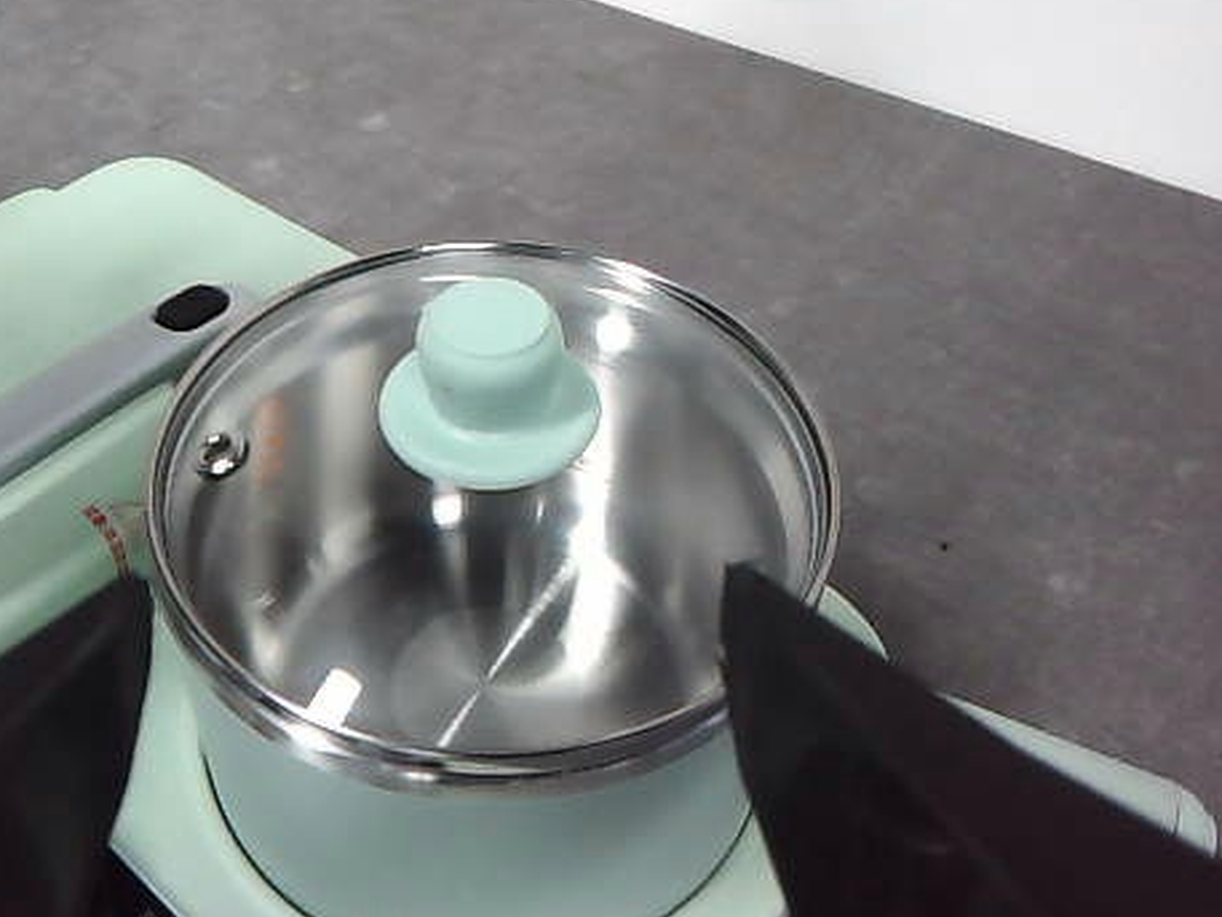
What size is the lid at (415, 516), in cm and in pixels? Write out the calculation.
Physical size ≈ 15.2 cm
Edge pixels: (151, 529), (832, 498)
Apparent size = sqrt((832 - 151)^2 + (529 - 498)^2) = 682 px
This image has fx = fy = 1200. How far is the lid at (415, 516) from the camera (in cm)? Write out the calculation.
Depth = focal length * physical size / apparent size = 1200 * 15.2 / 682 = 26.7 cm
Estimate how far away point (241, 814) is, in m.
0.287
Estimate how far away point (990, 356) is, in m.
0.516
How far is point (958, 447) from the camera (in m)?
0.476
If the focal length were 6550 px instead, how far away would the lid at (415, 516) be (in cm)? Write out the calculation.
Depth = focal length * physical size / apparent size = 6550 * 15.2 / 682 = 146.0 cm
